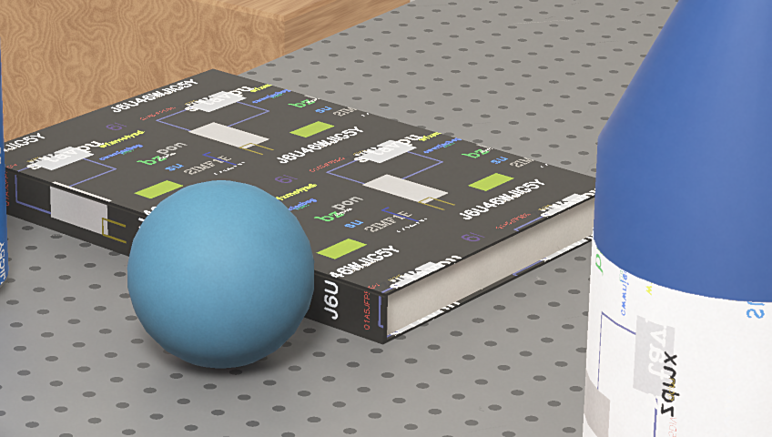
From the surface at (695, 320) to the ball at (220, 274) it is 25.8 cm.
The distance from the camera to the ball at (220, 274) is 80.1 cm.
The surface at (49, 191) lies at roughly 93.1 cm from the camera.
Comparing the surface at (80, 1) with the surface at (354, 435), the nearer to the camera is the surface at (354, 435).
